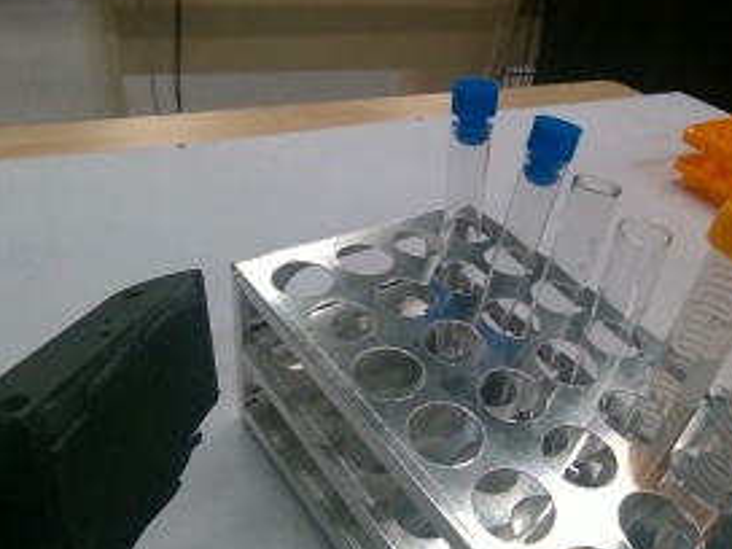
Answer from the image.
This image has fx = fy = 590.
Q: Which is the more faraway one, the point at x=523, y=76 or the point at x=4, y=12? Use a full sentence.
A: Of the point at x=523, y=76 and the point at x=4, y=12, the one with the larger depth is the point at x=4, y=12.
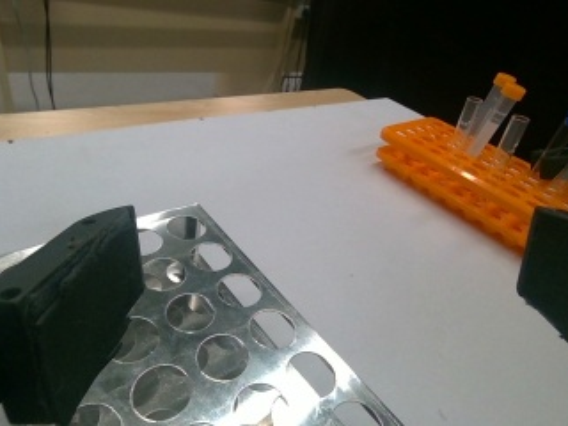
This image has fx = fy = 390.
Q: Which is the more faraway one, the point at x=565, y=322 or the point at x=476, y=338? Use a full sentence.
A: Of the point at x=565, y=322 and the point at x=476, y=338, the one with the larger depth is the point at x=476, y=338.
